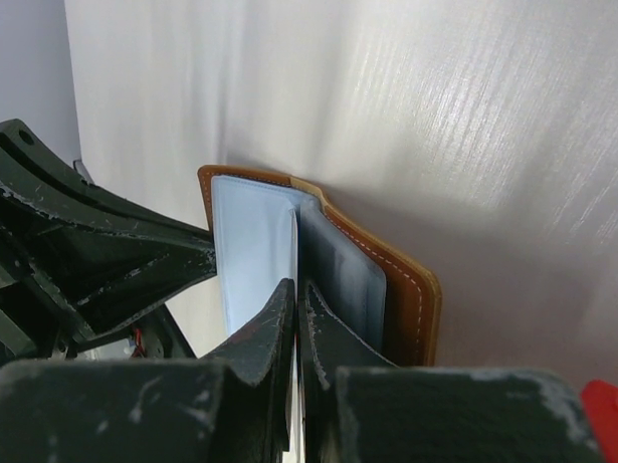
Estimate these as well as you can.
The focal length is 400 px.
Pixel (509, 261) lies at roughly 10.1 centimetres from the camera.
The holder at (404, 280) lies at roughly 12.1 centimetres from the camera.
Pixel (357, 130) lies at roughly 13.5 centimetres from the camera.
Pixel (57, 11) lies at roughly 49.4 centimetres from the camera.
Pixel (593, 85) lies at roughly 8.0 centimetres from the camera.
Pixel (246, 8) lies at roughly 17.4 centimetres from the camera.
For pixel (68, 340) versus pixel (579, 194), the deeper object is pixel (68, 340).
